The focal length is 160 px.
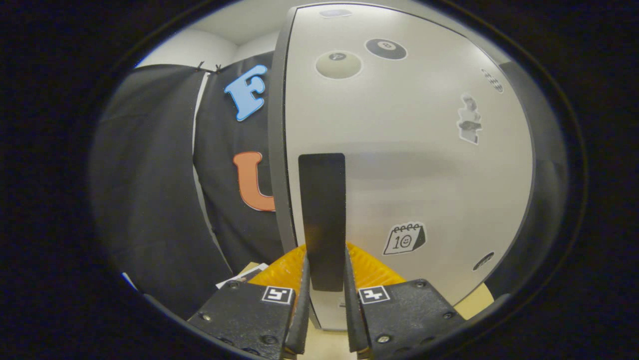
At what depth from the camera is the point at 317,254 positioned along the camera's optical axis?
0.375 ft

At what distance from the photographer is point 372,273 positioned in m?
0.085

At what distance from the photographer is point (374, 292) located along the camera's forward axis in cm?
6.1

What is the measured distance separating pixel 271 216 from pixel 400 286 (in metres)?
0.640

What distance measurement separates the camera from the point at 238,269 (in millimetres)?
705

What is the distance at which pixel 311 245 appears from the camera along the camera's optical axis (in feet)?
0.374

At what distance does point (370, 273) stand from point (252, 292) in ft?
0.240

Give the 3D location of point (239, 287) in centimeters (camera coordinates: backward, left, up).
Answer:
(-5.9, 4.7, -6.7)

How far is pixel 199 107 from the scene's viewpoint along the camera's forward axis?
66.8 cm

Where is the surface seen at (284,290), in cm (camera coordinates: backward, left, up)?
(-6.4, 2.1, -6.6)

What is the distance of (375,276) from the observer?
0.265 ft

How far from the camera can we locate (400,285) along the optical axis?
0.062 meters

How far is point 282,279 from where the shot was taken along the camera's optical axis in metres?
0.082

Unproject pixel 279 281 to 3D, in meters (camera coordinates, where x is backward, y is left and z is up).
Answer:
(-0.079, 0.028, -0.072)
